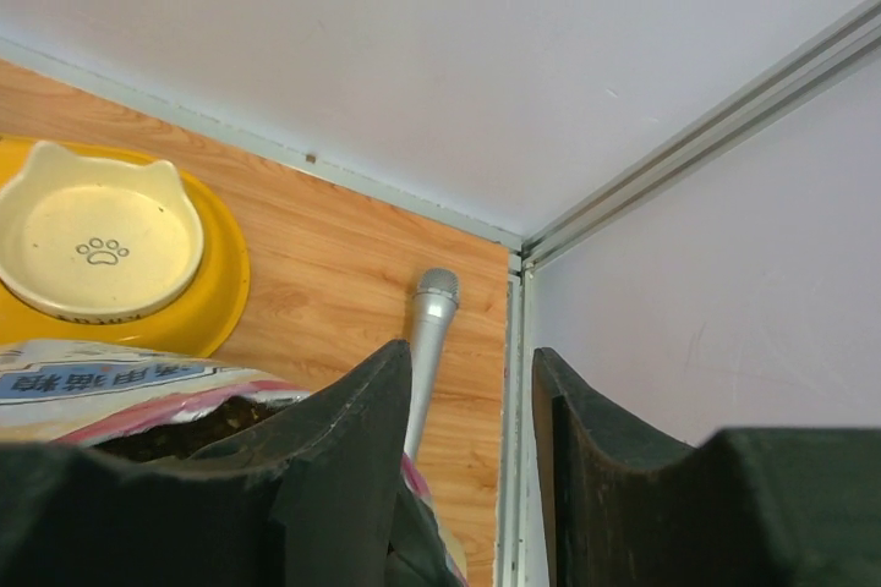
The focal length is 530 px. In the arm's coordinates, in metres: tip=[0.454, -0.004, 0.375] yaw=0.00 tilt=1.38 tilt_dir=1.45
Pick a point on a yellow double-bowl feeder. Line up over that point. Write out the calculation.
Yellow double-bowl feeder: pixel (119, 265)
Where the gripper would land: (246, 483)
Error right in the picture ≈ -0.126 m
Error up in the picture ≈ 0.145 m
Picture right, in the arm's axes = (cos(yaw), sin(yaw)) = (cos(0.00), sin(0.00)) = (1.000, 0.000)
Picture up, in the arm's axes = (-sin(yaw), cos(yaw)) = (0.000, 1.000)
Move = error right × picture right + error up × picture up = -0.126 × (1.000, 0.000) + 0.145 × (0.000, 1.000) = (-0.126, 0.145) m
New position = tip + move = (0.454, -0.004) + (-0.126, 0.145) = (0.328, 0.141) m
Distance to move = √((-0.126)² + 0.145²) = 0.192 m
Already lined up (within 0.02 m)? 0.192 ≥ 0.02, so no
